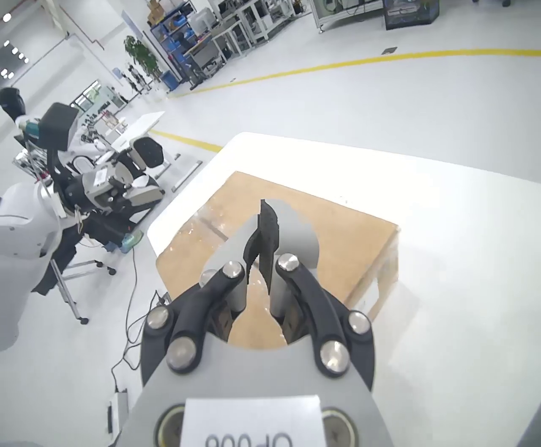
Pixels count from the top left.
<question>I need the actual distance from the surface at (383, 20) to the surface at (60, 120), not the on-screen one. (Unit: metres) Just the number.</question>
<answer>3.38</answer>
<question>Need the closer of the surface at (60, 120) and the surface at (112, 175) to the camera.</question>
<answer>surface at (60, 120)</answer>
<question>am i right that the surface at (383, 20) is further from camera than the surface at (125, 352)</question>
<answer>Yep</answer>
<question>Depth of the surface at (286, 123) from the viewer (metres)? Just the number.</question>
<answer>1.91</answer>
